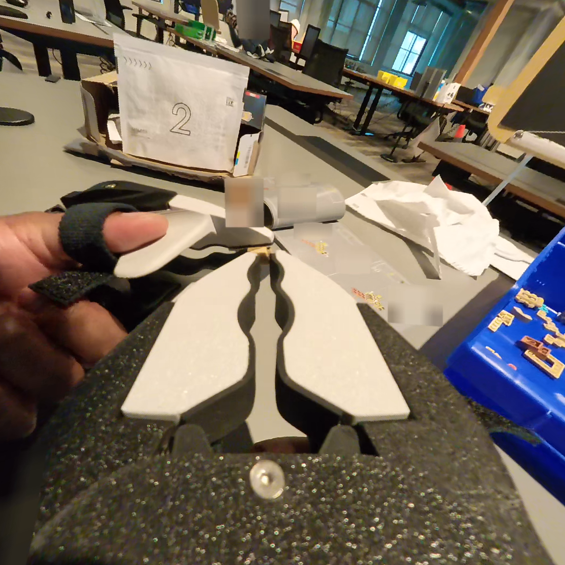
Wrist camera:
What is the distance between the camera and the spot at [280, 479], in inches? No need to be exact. 2 inches.
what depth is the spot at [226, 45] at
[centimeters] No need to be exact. 315 centimeters.
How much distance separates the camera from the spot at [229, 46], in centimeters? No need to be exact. 311 centimeters.
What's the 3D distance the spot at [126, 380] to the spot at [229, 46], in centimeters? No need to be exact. 403 centimeters.
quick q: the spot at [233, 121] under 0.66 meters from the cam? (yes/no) Yes.
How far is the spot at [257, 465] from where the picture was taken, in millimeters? 52 millimeters.
